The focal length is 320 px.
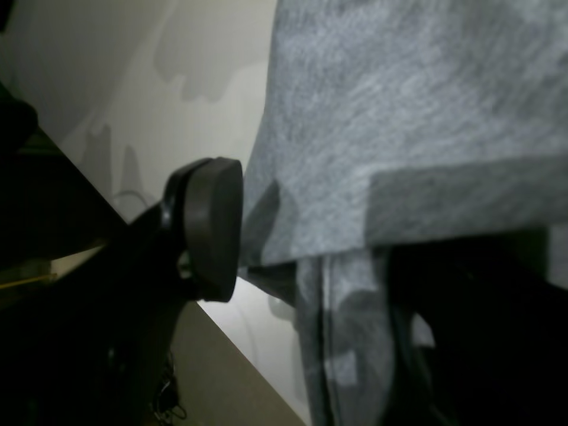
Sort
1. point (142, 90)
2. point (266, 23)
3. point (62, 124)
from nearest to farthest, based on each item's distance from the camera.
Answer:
point (266, 23) → point (142, 90) → point (62, 124)

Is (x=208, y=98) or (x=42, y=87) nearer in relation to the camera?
(x=208, y=98)

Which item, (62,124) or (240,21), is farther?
(62,124)

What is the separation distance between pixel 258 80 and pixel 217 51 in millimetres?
46

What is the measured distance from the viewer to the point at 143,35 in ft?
0.922

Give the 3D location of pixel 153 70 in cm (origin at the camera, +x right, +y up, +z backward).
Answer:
(-10.8, 11.9, -27.7)

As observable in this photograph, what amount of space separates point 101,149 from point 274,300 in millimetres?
270

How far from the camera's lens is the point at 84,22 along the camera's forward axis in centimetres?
34.9

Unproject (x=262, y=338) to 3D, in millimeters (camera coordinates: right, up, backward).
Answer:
(-15, -88, -228)

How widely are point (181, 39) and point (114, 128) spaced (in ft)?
0.447

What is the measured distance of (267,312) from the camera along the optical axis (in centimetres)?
22.3

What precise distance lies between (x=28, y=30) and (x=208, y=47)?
1.344 ft

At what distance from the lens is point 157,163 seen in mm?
291

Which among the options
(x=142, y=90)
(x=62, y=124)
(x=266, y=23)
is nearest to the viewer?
(x=266, y=23)

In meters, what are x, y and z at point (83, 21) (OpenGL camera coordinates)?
(-0.209, 0.201, -0.351)

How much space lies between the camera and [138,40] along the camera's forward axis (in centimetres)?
28.6

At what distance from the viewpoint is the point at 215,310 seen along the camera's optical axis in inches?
10.18

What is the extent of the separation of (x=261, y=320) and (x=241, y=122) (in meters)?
0.136

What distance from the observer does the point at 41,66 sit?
0.449 meters

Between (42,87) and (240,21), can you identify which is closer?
(240,21)

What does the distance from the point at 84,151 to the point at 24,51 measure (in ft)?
0.772

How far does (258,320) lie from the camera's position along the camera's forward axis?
0.229m

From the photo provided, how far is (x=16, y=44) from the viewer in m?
0.511
